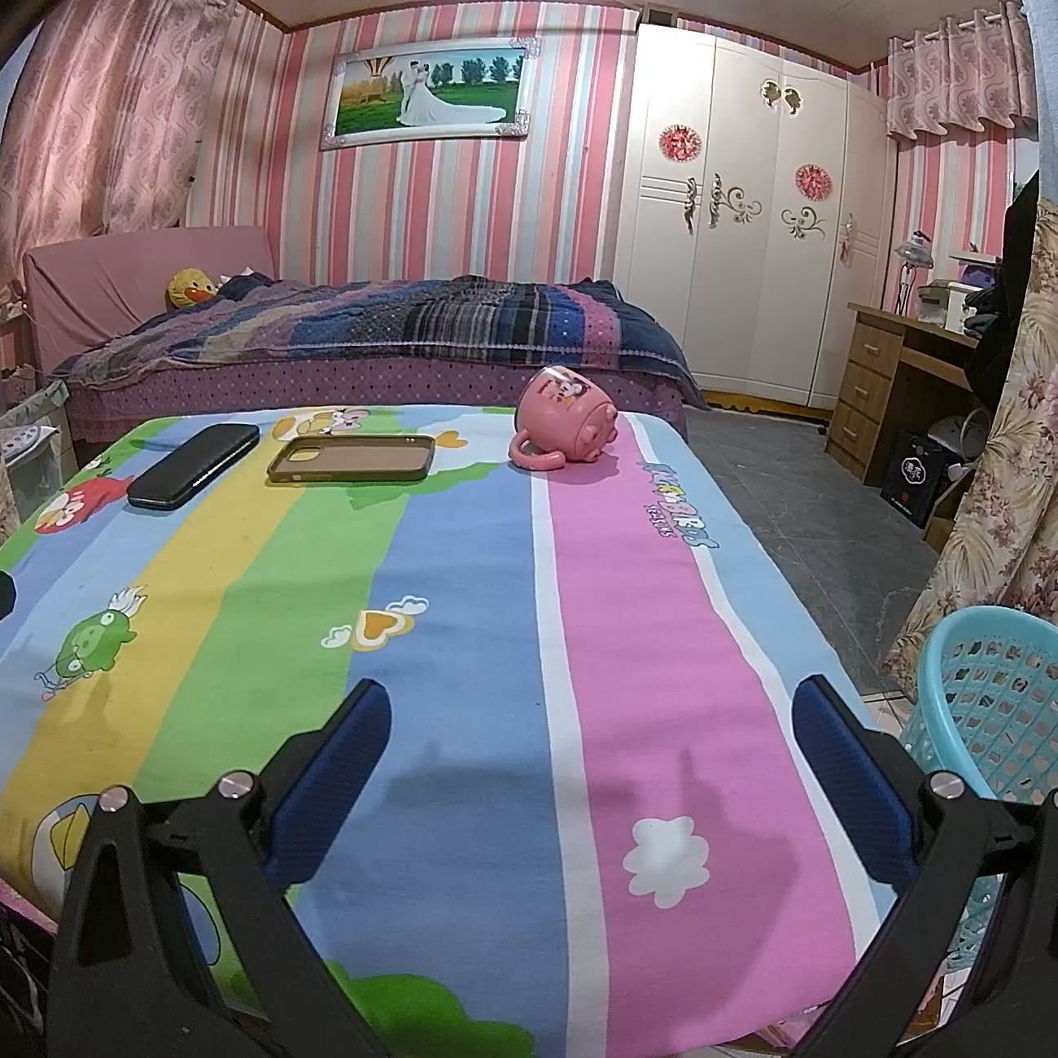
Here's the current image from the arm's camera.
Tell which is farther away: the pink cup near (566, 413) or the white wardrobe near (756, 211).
Farther: the white wardrobe
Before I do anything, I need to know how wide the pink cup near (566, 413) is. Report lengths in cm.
My estimate is 8.9cm.
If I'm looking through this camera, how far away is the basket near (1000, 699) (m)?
0.286m or so.
